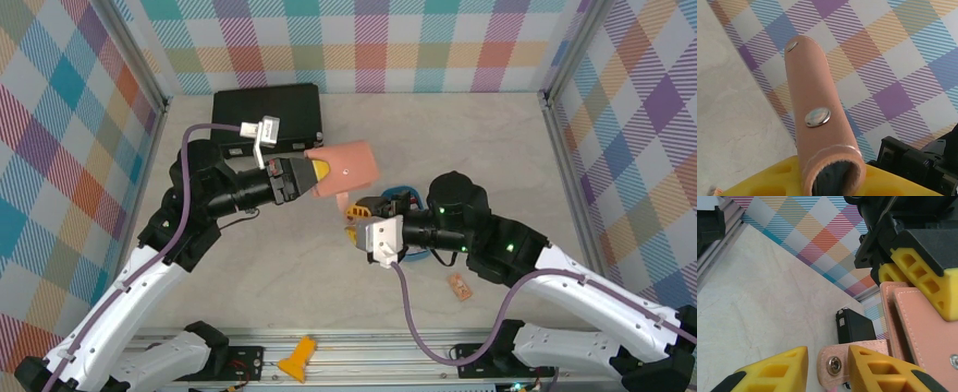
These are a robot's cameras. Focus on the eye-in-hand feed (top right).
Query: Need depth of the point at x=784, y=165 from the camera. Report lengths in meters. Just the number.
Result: 0.085
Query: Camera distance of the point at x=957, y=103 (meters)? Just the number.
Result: 0.717
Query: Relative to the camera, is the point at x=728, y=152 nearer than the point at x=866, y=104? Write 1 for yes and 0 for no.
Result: 1
